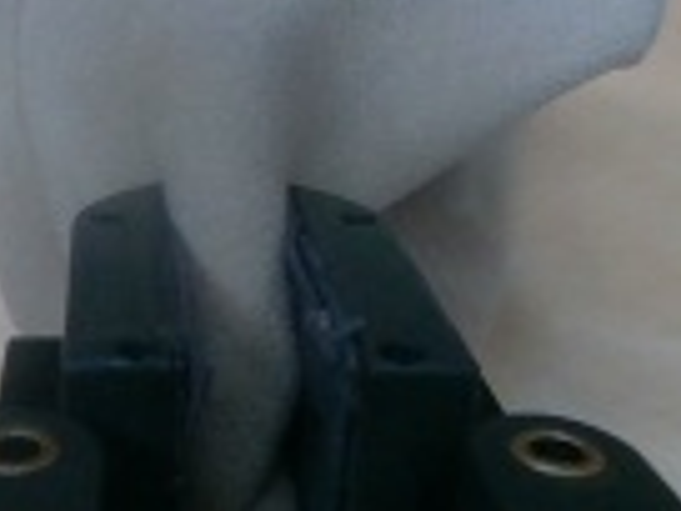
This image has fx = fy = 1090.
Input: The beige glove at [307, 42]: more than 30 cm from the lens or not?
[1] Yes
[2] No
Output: [2]
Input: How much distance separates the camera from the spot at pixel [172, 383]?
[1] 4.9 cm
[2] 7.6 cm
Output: [2]
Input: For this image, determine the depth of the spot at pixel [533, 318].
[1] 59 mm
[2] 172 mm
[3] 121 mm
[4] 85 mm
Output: [2]
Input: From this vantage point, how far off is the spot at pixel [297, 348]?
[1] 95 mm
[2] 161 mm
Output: [1]
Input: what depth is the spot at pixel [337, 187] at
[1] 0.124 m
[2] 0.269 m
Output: [1]
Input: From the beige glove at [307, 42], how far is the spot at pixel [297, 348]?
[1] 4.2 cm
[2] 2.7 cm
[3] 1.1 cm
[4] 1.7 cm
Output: [1]
